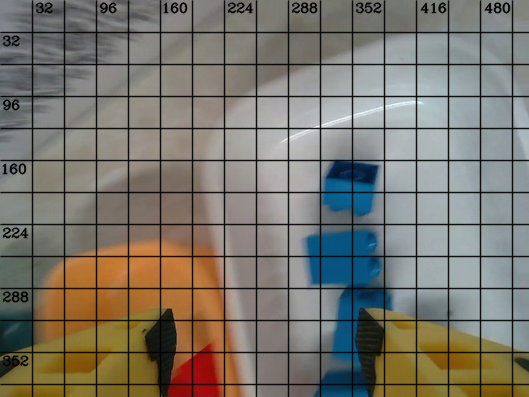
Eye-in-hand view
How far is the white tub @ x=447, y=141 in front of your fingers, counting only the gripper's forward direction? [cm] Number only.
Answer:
13.2
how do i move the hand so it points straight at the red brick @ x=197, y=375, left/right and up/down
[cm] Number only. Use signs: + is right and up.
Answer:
[-5.1, -15.0]
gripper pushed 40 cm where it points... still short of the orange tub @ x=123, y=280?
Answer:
no
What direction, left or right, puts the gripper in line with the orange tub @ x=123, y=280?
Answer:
left
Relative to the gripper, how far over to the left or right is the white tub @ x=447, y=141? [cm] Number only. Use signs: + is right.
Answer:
+11.6
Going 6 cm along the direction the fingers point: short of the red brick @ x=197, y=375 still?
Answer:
yes
